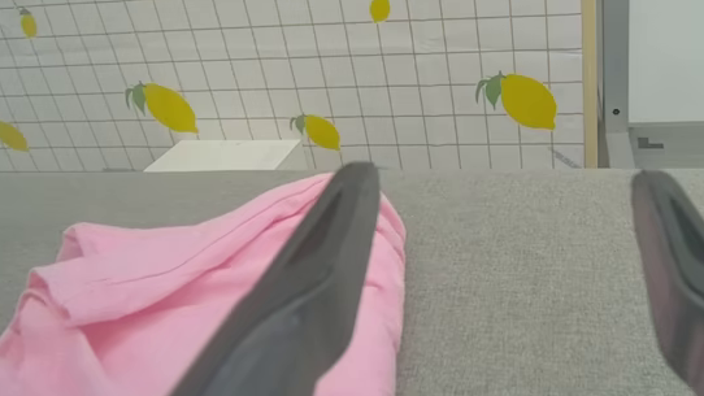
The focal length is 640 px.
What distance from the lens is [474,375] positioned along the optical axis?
0.28 meters

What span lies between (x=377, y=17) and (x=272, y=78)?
205mm

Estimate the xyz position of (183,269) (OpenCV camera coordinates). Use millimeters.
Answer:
(-69, 29, 299)

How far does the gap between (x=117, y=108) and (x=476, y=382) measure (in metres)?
1.01

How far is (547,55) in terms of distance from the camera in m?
0.85

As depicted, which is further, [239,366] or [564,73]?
[564,73]

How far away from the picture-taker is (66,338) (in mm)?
267

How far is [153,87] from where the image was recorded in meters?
1.11

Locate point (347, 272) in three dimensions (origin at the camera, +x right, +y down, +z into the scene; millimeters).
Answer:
(0, 10, 94)

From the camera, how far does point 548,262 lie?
33.7 cm

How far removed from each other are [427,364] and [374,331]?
1.57 inches

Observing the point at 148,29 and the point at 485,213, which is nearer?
the point at 485,213

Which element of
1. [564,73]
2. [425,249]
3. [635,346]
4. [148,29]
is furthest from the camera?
[148,29]

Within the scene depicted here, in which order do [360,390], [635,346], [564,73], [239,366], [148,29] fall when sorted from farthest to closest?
[148,29] → [564,73] → [635,346] → [360,390] → [239,366]

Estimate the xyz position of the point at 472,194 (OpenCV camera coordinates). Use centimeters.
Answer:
(8.0, -0.2, 42.1)

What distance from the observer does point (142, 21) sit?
41.12 inches

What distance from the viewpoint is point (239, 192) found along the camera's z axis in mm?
483

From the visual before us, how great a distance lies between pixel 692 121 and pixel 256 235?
2.964 feet

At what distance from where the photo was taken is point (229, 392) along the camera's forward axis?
7.4 cm

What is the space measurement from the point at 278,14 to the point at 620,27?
515mm

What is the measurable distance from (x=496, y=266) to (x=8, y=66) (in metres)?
1.09

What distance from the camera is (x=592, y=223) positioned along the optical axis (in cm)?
36.1
